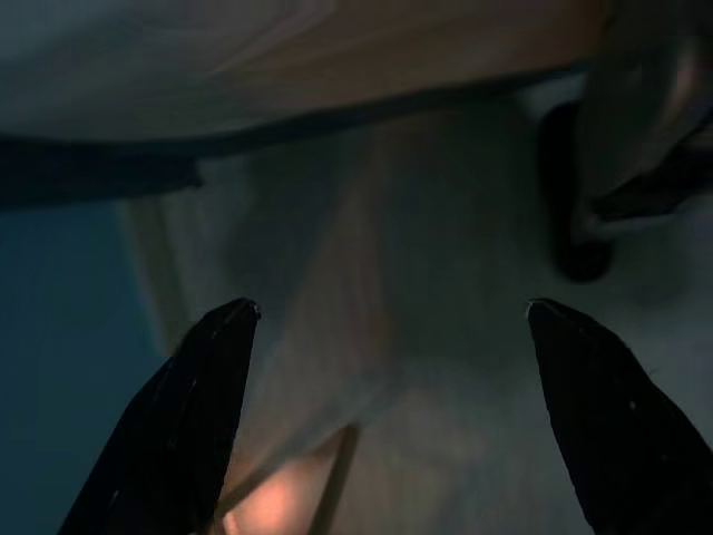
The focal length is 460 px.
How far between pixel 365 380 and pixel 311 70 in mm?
433

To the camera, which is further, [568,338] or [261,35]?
[261,35]

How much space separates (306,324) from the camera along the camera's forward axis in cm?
61.7

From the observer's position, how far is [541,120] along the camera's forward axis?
0.498 metres

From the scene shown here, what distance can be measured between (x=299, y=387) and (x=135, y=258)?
0.907 ft

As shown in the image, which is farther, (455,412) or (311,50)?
(455,412)

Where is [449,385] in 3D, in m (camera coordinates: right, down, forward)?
(0.113, 0.149, 0.579)

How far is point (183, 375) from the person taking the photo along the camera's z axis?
77 millimetres

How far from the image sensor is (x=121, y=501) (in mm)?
60

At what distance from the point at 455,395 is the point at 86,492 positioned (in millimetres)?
557

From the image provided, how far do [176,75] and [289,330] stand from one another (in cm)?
42.3

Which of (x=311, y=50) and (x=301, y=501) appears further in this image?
(x=301, y=501)

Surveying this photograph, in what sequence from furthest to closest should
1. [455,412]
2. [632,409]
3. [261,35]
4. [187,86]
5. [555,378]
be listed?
1. [455,412]
2. [187,86]
3. [261,35]
4. [555,378]
5. [632,409]

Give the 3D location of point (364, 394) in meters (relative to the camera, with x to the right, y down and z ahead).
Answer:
(0.005, 0.168, 0.609)

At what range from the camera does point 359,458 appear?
24.52 inches

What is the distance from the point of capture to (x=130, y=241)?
0.572 metres

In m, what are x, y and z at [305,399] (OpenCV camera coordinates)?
(-0.077, 0.183, 0.633)

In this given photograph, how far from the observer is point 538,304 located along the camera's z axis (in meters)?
0.104

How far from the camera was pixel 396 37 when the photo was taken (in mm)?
241

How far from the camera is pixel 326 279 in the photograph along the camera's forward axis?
23.58 inches

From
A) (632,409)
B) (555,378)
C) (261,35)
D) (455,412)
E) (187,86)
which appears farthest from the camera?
(455,412)

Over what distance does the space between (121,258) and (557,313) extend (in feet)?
1.881

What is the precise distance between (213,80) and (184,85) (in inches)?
0.70
